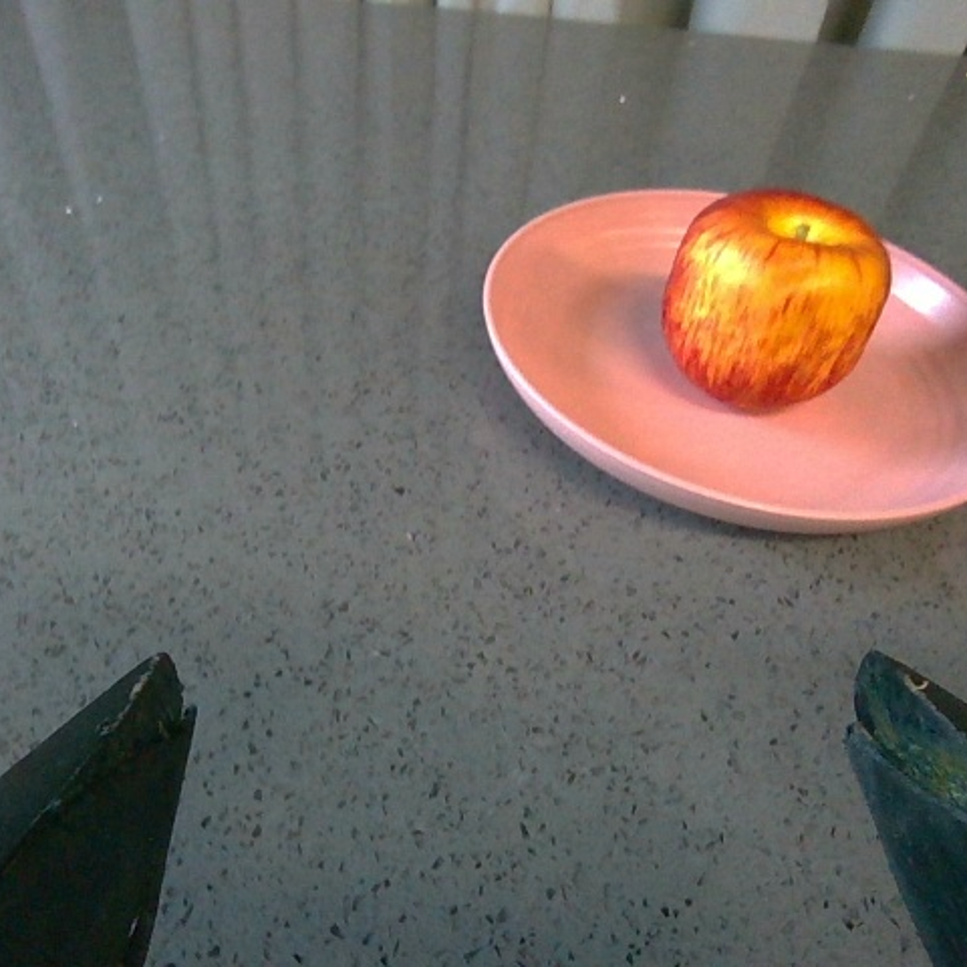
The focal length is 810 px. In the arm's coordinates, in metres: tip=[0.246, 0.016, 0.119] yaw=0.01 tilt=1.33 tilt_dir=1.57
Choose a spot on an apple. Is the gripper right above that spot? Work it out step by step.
Apple: at (778, 283)
Spot straight below the gripper: (440, 938)
Offset right in the image ≈ 0.101 m
Offset up in the image ≈ 0.165 m
Image right, in the arm's axes = (cos(yaw), sin(yaw)) = (cos(0.01), sin(0.01)) = (1.000, 0.010)
Image up, in the arm's axes = (-sin(yaw), cos(yaw)) = (-0.010, 1.000)
Move = offset right × image right + offset up × image up = 0.101 × (1.000, 0.010) + 0.165 × (-0.010, 1.000) = (0.099, 0.166) m
Target = tip + move = (0.246, 0.016) + (0.099, 0.166) = (0.345, 0.182) m
Length of the move = √(0.099² + 0.166²) = 0.193 m
Lined up (within 0.02 m)? 0.193 ≥ 0.02, so no
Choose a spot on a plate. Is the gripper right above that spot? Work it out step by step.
Plate: at (929, 422)
Spot straight below the gripper: (440, 938)
Offset right in the image ≈ 0.177 m
Offset up in the image ≈ 0.168 m
Image right, in the arm's axes = (cos(yaw), sin(yaw)) = (cos(0.01), sin(0.01)) = (1.000, 0.010)
Image up, in the arm's axes = (-sin(yaw), cos(yaw)) = (-0.010, 1.000)
Move = offset right × image right + offset up × image up = 0.177 × (1.000, 0.010) + 0.168 × (-0.010, 1.000) = (0.175, 0.170) m
Target = tip + move = (0.246, 0.016) + (0.175, 0.170) = (0.421, 0.186) m
Length of the move = √(0.175² + 0.170²) = 0.244 m
Lined up (within 0.02 m)? 0.244 ≥ 0.02, so no
